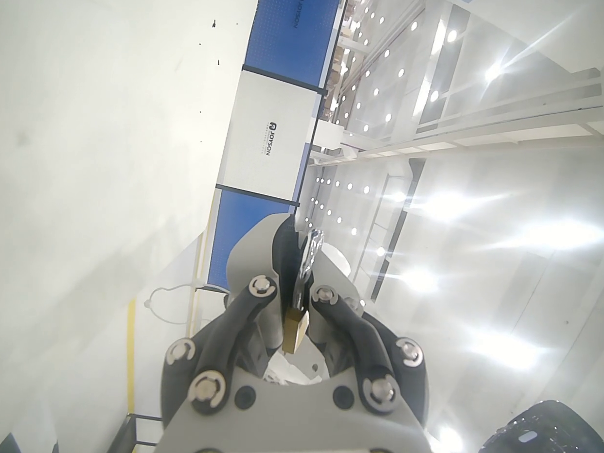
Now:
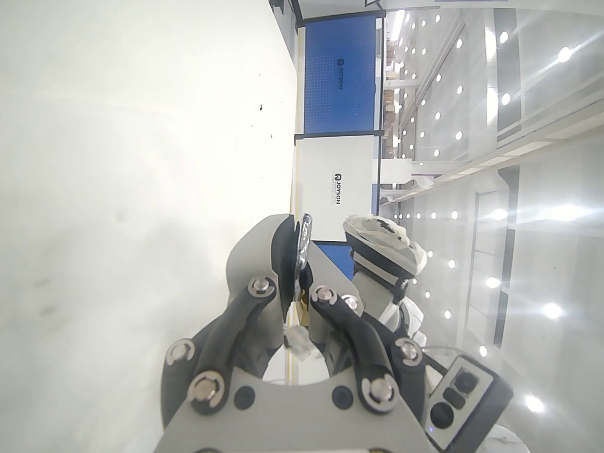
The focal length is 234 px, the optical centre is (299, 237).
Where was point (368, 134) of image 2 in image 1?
[312, 90]
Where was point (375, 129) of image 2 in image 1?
[320, 86]
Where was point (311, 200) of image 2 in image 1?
[241, 144]
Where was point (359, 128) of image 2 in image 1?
[304, 79]
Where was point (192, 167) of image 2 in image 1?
[126, 85]
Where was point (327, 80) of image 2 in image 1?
[282, 11]
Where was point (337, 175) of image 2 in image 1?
[272, 124]
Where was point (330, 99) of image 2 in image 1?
[280, 34]
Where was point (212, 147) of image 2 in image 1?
[153, 62]
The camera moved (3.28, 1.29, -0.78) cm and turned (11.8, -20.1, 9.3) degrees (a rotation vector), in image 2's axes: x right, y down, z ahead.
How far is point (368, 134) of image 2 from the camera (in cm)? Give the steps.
In image 1: (312, 90)
Lens distortion: small
Corrected for the turn = (312, 90) rotated by (-11.8, 20.1, -9.3) degrees = (373, 137)
Parallax in x = 373 - 368 = 5 px, too small to triangulate
Estimated depth: about 285.1 cm
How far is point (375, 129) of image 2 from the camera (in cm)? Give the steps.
In image 1: (320, 86)
Lens distortion: small
Corrected for the turn = (320, 86) rotated by (-11.8, 20.1, -9.3) degrees = (380, 131)
Parallax in x = 380 - 375 = 5 px, too small to triangulate
Estimated depth: about 282.5 cm
